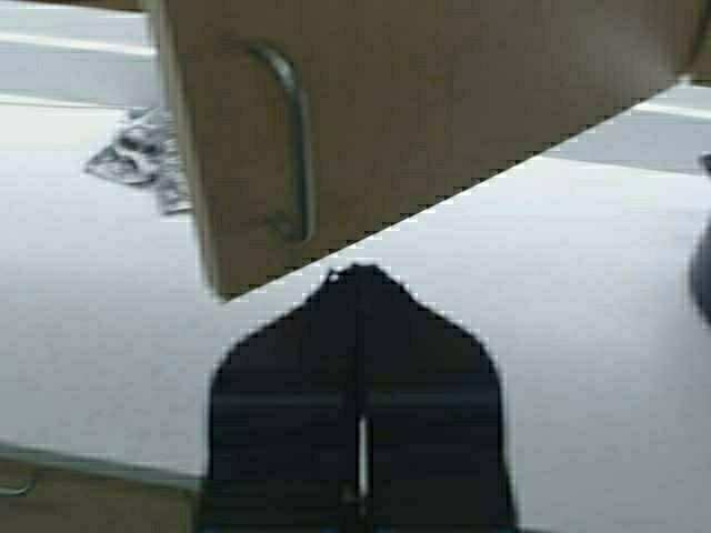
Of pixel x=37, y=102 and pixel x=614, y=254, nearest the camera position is pixel x=614, y=254.
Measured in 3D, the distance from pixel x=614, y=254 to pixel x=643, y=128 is 7.2 inches.
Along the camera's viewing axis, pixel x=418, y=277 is 30.9 inches out.
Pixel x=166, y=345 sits 27.7 inches from the camera.
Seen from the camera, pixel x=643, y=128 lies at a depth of 35.2 inches.
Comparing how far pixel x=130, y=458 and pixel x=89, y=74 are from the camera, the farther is pixel x=89, y=74.
